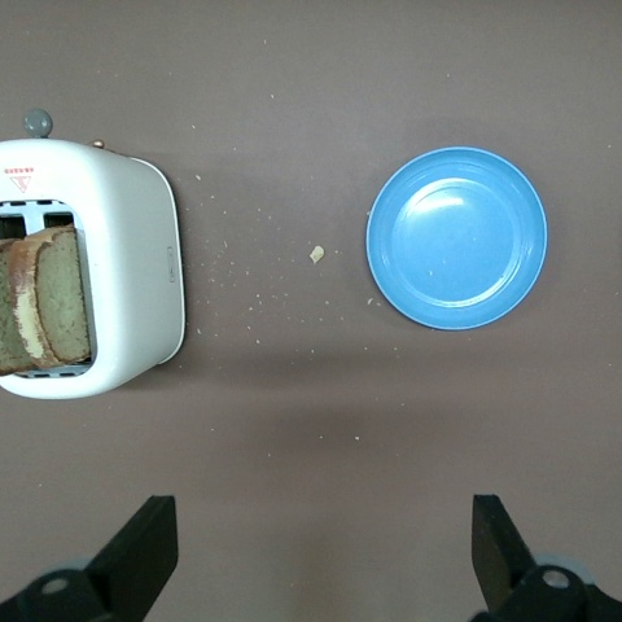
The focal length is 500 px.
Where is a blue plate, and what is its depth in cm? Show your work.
Pixel: (459, 239)
Edge pixels: (456, 147), (456, 329)
Apparent size = 329 − 147 = 182 px
Actual size ≈ 20.0 cm
Distance = focal length × actual size ÷ apparent size = 500 × 20.0 ÷ 182 = 54.9 cm
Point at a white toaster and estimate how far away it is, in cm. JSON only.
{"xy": [135, 285], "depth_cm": 44.9}
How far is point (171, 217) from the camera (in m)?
0.540
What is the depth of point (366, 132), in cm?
55.3
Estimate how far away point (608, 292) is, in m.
0.579
